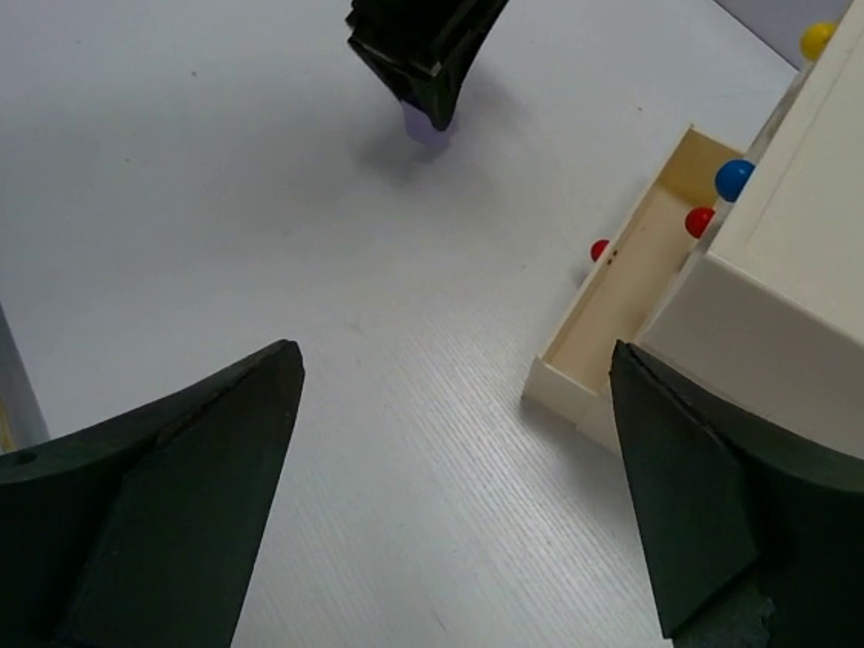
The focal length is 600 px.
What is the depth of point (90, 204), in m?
0.479
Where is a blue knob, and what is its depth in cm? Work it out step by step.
Pixel: (733, 174)
Edge pixels: (721, 196), (741, 160)
Size in the image = sqrt((741 - 721)^2 + (196 - 160)^2) = 41 px
True size ≈ 1.7 cm
Depth = focal length * true size / size in the image = 600 * 1.7 / 41 = 24.9 cm
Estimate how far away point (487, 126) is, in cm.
53.1
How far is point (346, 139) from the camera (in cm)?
51.9
